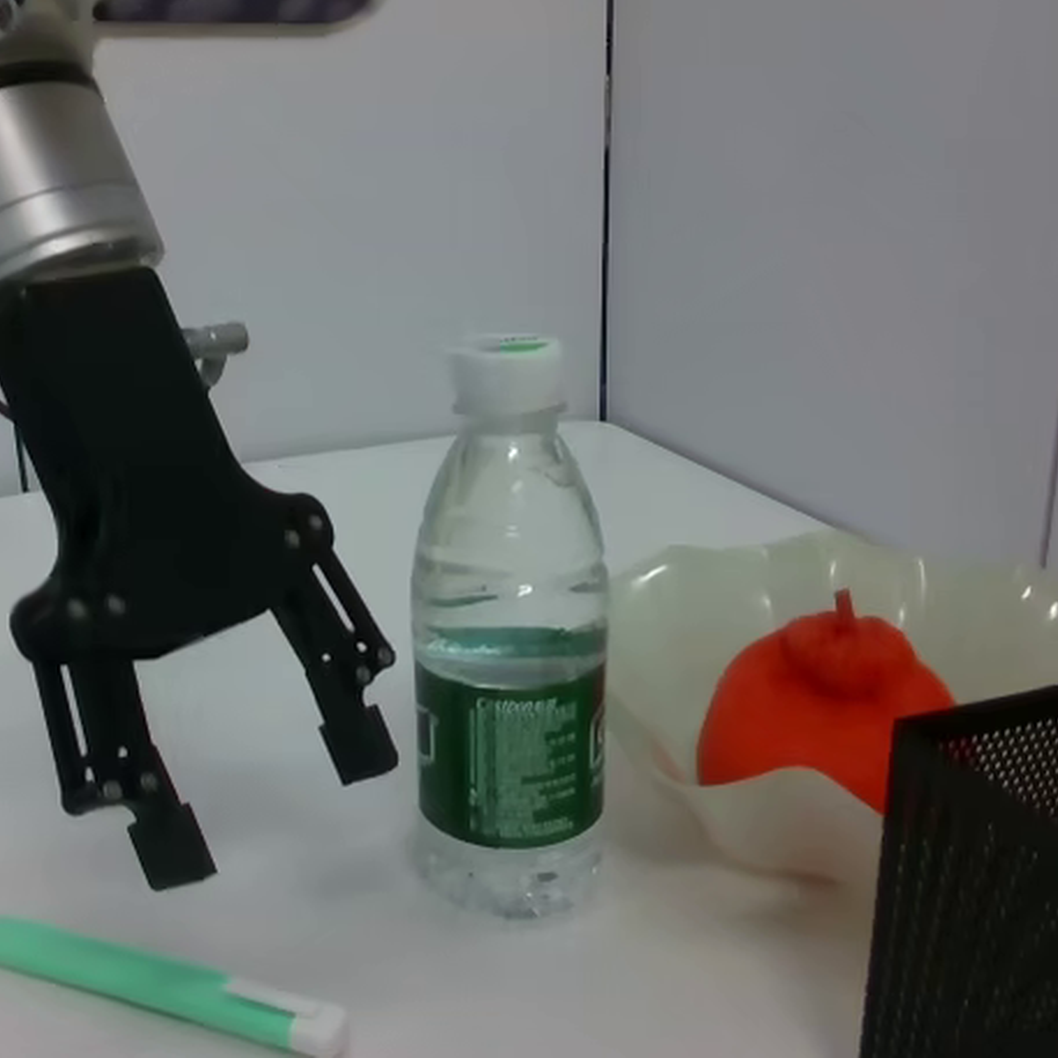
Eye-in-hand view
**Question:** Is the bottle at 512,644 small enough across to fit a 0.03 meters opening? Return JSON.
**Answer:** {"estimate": false}

